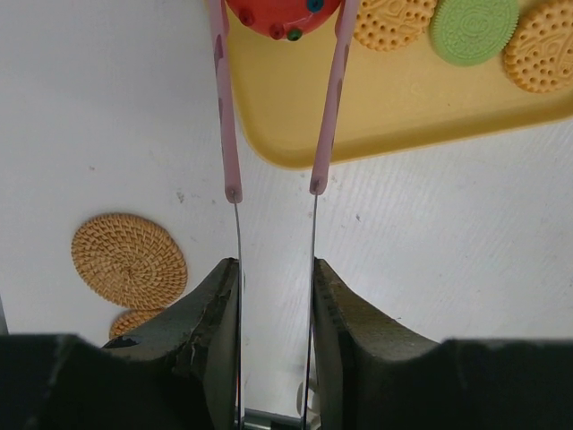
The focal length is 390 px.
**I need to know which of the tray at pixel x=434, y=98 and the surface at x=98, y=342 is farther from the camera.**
The surface at x=98, y=342 is more distant.

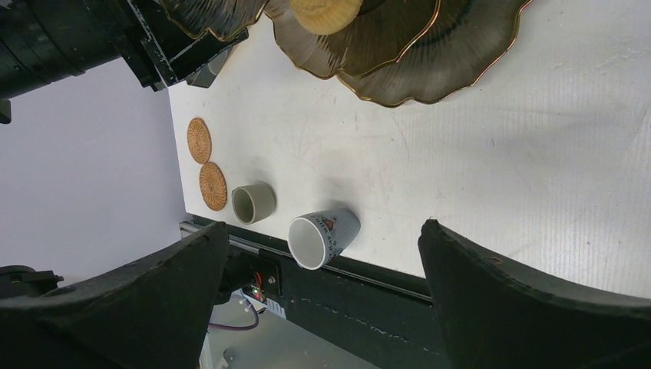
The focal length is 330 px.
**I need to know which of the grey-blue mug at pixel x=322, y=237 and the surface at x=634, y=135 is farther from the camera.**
The grey-blue mug at pixel x=322, y=237 is more distant.

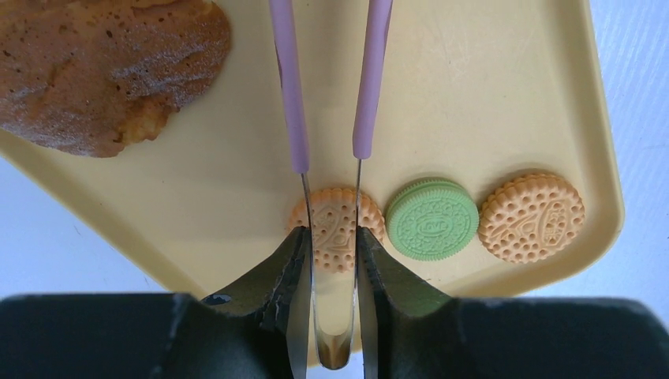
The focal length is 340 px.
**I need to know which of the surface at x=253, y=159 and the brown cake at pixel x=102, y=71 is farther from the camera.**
The surface at x=253, y=159 is more distant.

